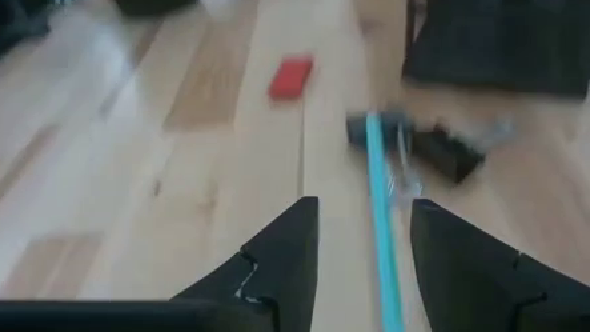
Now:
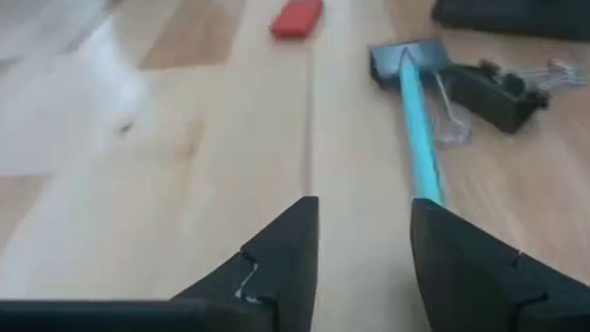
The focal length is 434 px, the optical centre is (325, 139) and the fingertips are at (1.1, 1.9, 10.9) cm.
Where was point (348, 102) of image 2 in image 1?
[331, 163]
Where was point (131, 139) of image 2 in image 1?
[162, 198]
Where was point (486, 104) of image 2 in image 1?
[438, 158]
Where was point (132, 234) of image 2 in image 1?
[172, 279]
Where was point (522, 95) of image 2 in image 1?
[463, 155]
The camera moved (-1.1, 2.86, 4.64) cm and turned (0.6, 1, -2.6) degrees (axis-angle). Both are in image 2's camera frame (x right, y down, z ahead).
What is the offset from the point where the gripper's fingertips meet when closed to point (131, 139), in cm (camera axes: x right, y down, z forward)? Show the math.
In image 1: (162, 198)
Lens distortion: small
Without the rotation = (162, 198) rotated by (-0.6, -1, 2.6) degrees = (150, 195)
Parallax in y = 195 - 139 = 56 px
Pixels from centre = 195 - 139 = 56 px
Depth = (focal length * move down - pixels from centre * move ahead) / parallax = (434 * 2.86 - 56 * 4.64) / 56 = (1241.24 - 259.84) / 56 = 981.4 / 56 = 17.5 cm
Right of the camera = (x - centre x) * depth / focal length = (131 - 325) * 17.5 / 434 = -7.8 cm
Down from the camera = (y - centre y) * depth / focal length = (139 - 139) * 17.5 / 434 = 0.0 cm
From the fingertips = (right, down, depth) - fingertips = (-7.8, 0.0, 17.5) - (1.1, 1.9, 10.9) = (-8.9, -1.9, 6.6) cm
Between the fingers? no
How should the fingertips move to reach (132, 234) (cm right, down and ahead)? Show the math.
In image 1: (172, 279)
Lens distortion: small
Without the rotation = (172, 279) rotated by (-0.6, -1, 2.6) degrees = (157, 278)
Parallax in y = 278 - 234 = 44 px
Pixels from centre = 278 - 139 = 139 px
Depth = (focal length * move down - pixels from centre * move ahead) / parallax = (434 * 2.86 - 139 * 4.64) / 44 = (1241.24 - 644.96) / 44 = 596.28 / 44 = 13.6 cm
Right of the camera = (x - centre x) * depth / focal length = (132 - 325) * 13.6 / 434 = -6.0 cm
Down from the camera = (y - centre y) * depth / focal length = (234 - 139) * 13.6 / 434 = 3.0 cm
From the fingertips = (right, down, depth) - fingertips = (-6.0, 3.0, 13.6) - (1.1, 1.9, 10.9) = (-7.1, 1.1, 2.7) cm
Between the fingers? no
